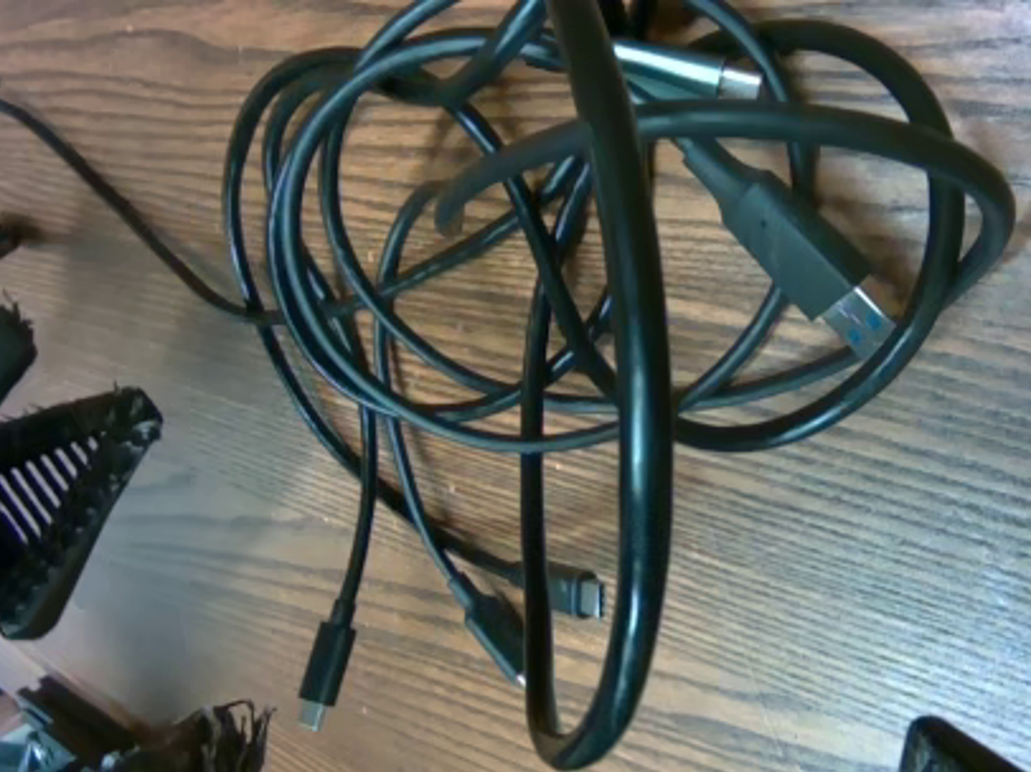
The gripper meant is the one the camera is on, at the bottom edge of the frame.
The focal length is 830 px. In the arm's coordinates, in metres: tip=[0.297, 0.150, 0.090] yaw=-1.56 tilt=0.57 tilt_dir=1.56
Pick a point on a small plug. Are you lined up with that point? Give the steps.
Small plug: at (333, 636)
Going straight down, the gripper lands at: (851, 459)
Gap right in the picture ≈ -0.157 m
Gap up in the picture ≈ -0.099 m
Picture right, in the arm's axes = (cos(yaw), sin(yaw)) = (cos(-1.56), sin(-1.56)) = (0.011, -1.000)
Picture up, in the arm's axes = (-sin(yaw), cos(yaw)) = (1.000, 0.011)
Move = gap right × picture right + gap up × picture up = -0.157 × (0.011, -1.000) + (-0.099) × (1.000, 0.011) = (-0.101, 0.156) m
Target = tip + move = (0.297, 0.150) + (-0.101, 0.156) = (0.196, 0.306) m
Distance to move = √((-0.101)² + 0.156²) = 0.186 m
Lined up (within 0.02 m)? 0.186 ≥ 0.02, so no
